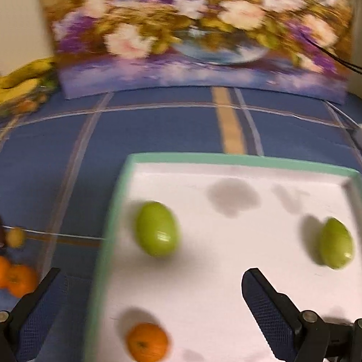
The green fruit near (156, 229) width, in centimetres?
around 3.9cm

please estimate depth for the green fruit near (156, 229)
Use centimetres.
around 18.3cm

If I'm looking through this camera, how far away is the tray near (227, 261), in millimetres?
around 194mm

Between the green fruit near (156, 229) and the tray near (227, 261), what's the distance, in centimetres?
around 7.4cm

